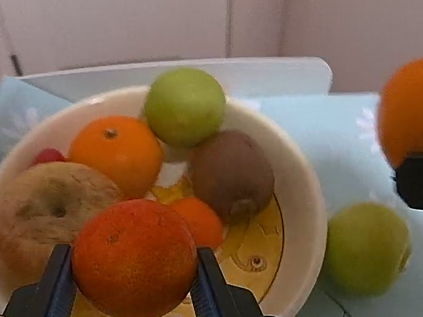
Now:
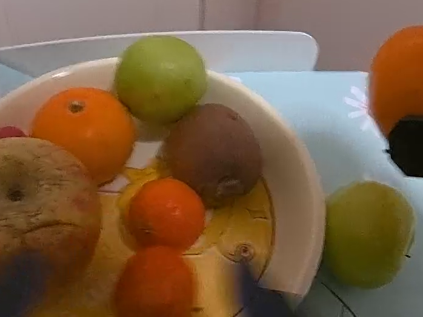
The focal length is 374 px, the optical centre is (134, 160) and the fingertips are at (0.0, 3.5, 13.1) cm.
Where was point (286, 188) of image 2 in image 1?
[294, 208]
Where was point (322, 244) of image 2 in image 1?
[323, 258]
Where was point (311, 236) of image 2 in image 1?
[313, 250]
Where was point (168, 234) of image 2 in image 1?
[189, 246]
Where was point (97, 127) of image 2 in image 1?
[129, 152]
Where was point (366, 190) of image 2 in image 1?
[368, 209]
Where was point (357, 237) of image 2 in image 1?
[356, 251]
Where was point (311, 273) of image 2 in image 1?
[310, 286]
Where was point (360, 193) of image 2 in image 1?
[361, 212]
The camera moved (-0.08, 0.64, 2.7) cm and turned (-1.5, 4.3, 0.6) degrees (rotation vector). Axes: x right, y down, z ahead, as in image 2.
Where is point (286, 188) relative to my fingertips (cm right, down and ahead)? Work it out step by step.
Match in image 1: (294, 208)
Lens distortion: too large to triangulate
Estimated depth ~ 18.4 cm
Right of the camera ~ 7.9 cm
Down from the camera ~ 1.4 cm
From the fingertips = (right, down, depth) - fingertips = (7.9, 1.4, 18.4) - (0.0, 3.5, 13.1) = (7.9, -2.1, 5.3) cm
Would the fingertips close on that exact spot? no
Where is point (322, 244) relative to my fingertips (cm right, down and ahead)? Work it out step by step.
Match in image 1: (323, 258)
Lens distortion: too large to triangulate
Estimated depth ~ 14.7 cm
Right of the camera ~ 8.3 cm
Down from the camera ~ 3.7 cm
From the fingertips = (right, down, depth) - fingertips = (8.3, 3.7, 14.7) - (0.0, 3.5, 13.1) = (8.3, 0.2, 1.6) cm
Would the fingertips close on that exact spot? no
